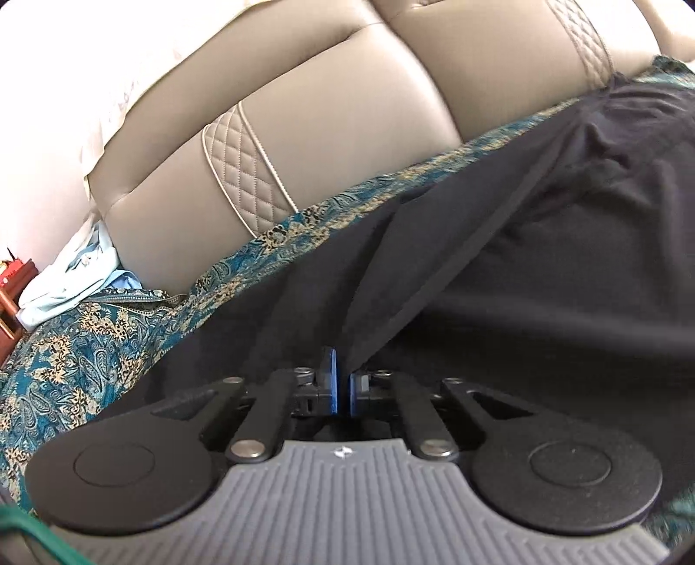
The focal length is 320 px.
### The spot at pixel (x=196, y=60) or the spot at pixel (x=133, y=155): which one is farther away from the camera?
the spot at pixel (x=133, y=155)

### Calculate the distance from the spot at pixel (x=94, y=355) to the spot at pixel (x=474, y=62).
30 in

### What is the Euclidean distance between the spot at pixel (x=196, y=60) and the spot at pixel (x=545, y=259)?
23 in

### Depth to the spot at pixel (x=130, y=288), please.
21 in

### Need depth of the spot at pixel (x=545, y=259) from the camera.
7 in

